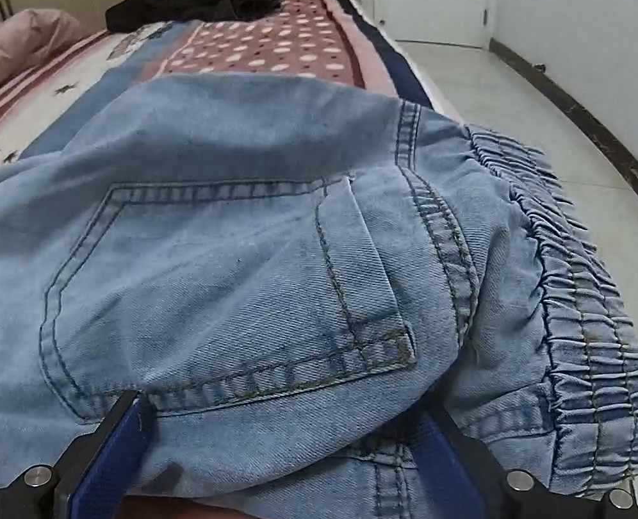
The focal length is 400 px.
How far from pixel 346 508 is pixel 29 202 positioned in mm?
173

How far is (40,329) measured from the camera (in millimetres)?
113

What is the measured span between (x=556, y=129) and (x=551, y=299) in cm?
170.4

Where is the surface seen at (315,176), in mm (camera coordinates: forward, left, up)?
(172, 1, 37)

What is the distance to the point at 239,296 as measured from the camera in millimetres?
101

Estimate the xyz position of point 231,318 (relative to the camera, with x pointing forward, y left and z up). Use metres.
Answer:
(0.098, 0.022, -0.015)

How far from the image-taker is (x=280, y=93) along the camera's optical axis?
17.2 cm

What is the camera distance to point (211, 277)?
0.105 metres

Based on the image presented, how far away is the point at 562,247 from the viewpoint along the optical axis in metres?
0.127

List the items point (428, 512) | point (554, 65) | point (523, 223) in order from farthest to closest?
1. point (554, 65)
2. point (523, 223)
3. point (428, 512)

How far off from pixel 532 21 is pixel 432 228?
2.342 meters

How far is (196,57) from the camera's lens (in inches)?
18.57

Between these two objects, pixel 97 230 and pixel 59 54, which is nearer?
pixel 97 230

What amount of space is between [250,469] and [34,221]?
0.141m

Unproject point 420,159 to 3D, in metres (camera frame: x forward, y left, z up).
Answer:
(0.183, -0.050, 0.049)

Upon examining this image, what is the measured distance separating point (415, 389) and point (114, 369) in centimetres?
8.5

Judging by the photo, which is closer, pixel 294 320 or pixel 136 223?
pixel 294 320

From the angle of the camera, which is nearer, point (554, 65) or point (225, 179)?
point (225, 179)

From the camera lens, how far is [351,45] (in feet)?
1.447

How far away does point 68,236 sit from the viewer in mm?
145

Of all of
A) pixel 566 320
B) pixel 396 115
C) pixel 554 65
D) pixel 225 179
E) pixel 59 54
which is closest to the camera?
pixel 566 320

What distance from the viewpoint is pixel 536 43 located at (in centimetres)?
168.1

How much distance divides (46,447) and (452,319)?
0.418 feet
